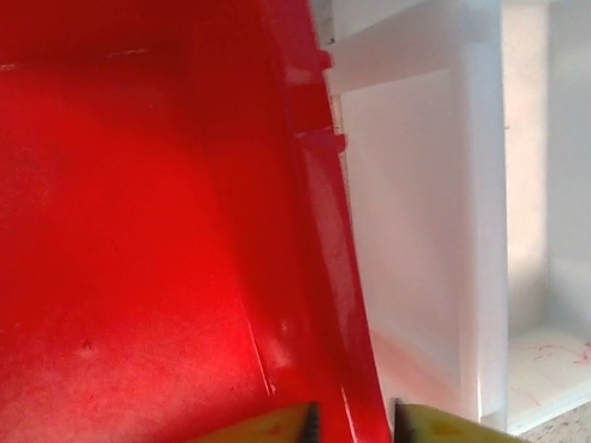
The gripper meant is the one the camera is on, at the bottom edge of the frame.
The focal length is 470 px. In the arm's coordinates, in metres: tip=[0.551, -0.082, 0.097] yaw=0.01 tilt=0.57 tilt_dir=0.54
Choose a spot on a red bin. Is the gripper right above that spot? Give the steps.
Red bin: pixel (109, 268)
Going straight down, the gripper lands at: (338, 408)
Error right in the image ≈ -0.041 m
Error up in the image ≈ 0.022 m
Image right, in the arm's axes = (cos(yaw), sin(yaw)) = (cos(0.01), sin(0.01)) = (1.000, 0.010)
Image up, in the arm's axes = (-sin(yaw), cos(yaw)) = (-0.010, 1.000)
Move = error right × image right + error up × image up = -0.041 × (1.000, 0.010) + 0.022 × (-0.010, 1.000) = (-0.041, 0.022) m
New position = tip + move = (0.551, -0.082) + (-0.041, 0.022) = (0.510, -0.060) m
Distance to move = √((-0.041)² + 0.022²) = 0.047 m
Lined up (within 0.02 m)? 0.047 ≥ 0.02, so no
